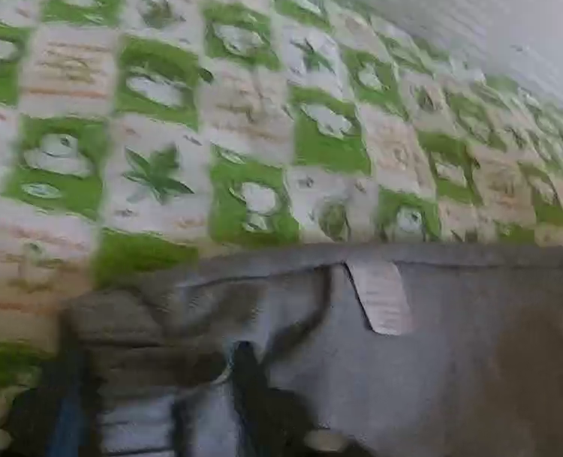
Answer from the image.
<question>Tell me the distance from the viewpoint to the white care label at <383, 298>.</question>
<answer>18.4 cm</answer>
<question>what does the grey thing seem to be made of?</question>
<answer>it looks like it's made of soft fabric.</answer>
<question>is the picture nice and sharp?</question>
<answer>no, it's pretty blurry and the fine details are smeared.</answer>
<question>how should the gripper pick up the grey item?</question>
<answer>pinch a fold or edge of it gently and lift slowly so it doesn't snag or pull the sheet along.</answer>
